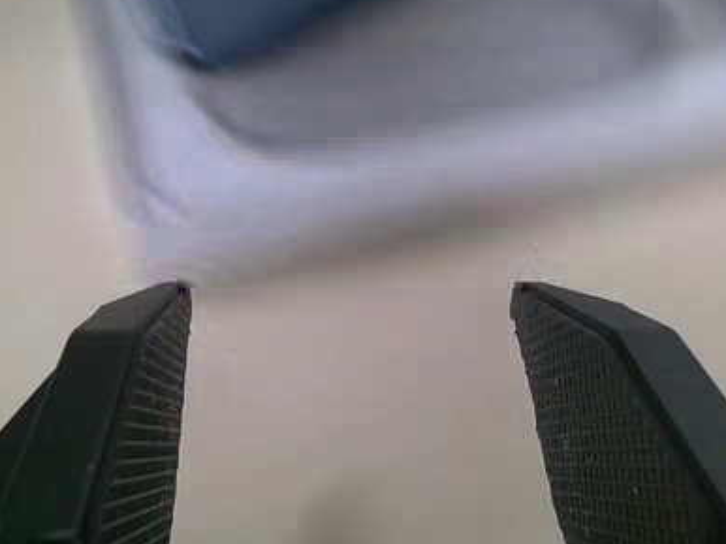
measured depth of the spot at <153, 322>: 7.8 cm
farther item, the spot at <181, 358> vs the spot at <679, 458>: the spot at <181, 358>
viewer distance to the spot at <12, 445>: 6.1 cm
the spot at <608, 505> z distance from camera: 7.7 cm
